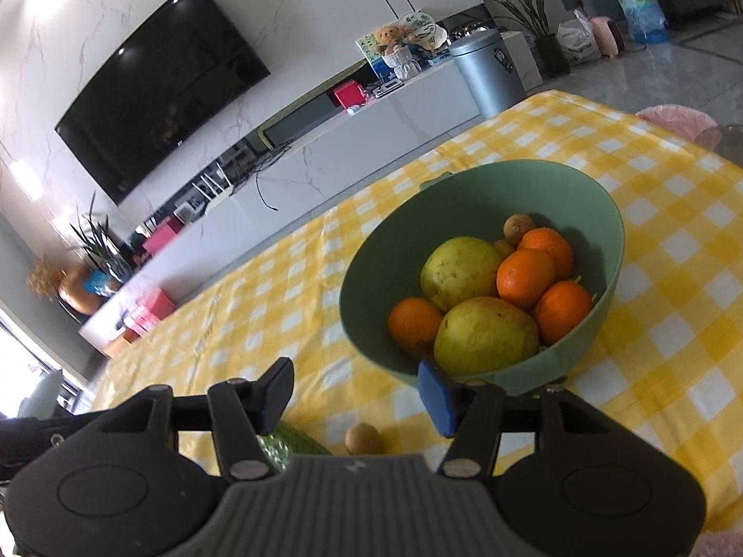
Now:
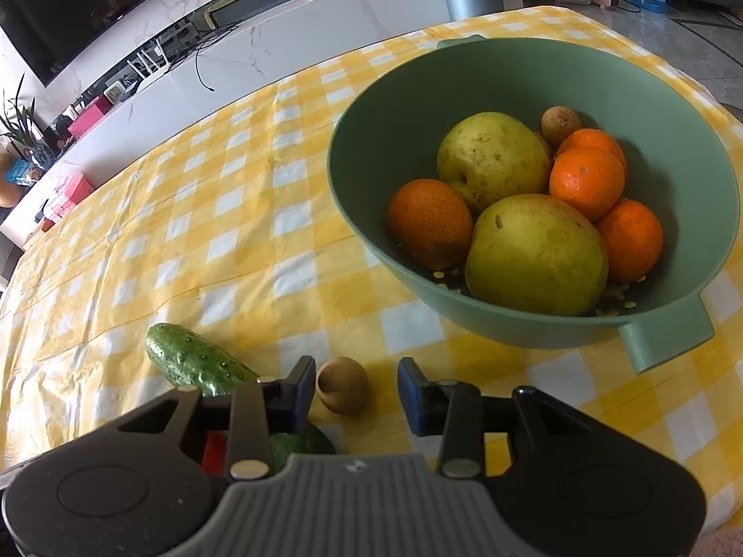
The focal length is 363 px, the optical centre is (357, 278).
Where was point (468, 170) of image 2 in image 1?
[437, 287]
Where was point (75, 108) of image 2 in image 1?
[148, 225]
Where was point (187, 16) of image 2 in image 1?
[242, 139]
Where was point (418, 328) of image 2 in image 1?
[416, 401]
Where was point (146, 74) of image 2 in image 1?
[212, 196]
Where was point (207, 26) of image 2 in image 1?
[263, 144]
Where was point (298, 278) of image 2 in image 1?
[340, 374]
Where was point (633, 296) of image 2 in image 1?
hidden
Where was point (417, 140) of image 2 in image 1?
[410, 268]
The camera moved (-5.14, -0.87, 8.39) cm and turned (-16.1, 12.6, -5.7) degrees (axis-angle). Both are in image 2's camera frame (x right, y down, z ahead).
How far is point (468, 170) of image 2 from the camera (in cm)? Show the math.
Match in image 1: (437, 287)
Lens distortion: too large to triangulate
Depth by eye ≈ 16.5 cm
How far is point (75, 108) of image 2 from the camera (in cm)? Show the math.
Match in image 1: (148, 225)
Lens distortion: too large to triangulate
Depth by eye ≈ 141.5 cm
